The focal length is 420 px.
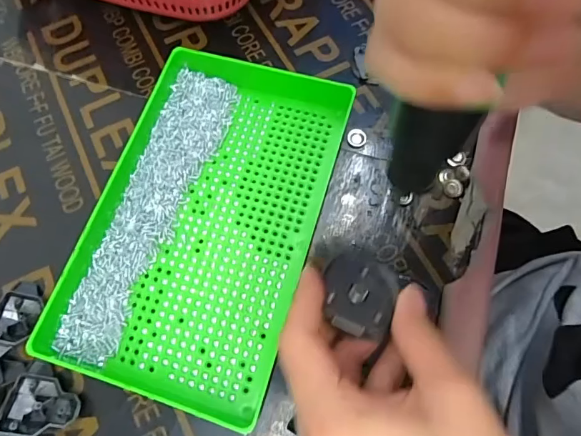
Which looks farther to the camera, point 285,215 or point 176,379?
point 285,215

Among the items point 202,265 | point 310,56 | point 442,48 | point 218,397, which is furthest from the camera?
point 310,56

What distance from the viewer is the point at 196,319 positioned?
28.4cm

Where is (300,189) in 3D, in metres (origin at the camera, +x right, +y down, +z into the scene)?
(0.007, -0.022, 0.318)

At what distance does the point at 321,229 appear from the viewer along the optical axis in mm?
319

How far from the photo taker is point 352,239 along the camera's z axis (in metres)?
0.318

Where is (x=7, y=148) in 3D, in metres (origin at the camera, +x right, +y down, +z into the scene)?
(-0.238, -0.058, 0.345)

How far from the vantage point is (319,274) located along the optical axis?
0.220m

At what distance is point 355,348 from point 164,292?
5.46 inches

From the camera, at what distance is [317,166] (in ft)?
1.065

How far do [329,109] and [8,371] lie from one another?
300mm

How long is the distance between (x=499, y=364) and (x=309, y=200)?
0.632 feet

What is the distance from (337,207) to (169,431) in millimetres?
193

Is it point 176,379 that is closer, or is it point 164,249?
point 176,379

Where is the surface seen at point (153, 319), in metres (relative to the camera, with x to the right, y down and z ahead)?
(-0.094, 0.069, 0.284)

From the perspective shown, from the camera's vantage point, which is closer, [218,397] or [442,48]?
[442,48]

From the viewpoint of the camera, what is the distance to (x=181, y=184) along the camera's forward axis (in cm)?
31.3

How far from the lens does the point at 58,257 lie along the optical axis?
0.314 metres

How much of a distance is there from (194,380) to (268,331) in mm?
57

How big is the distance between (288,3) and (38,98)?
0.242 metres

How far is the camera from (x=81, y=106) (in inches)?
14.20

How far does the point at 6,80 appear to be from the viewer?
370mm

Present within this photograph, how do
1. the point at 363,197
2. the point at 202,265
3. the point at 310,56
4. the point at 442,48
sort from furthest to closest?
the point at 310,56 → the point at 363,197 → the point at 202,265 → the point at 442,48
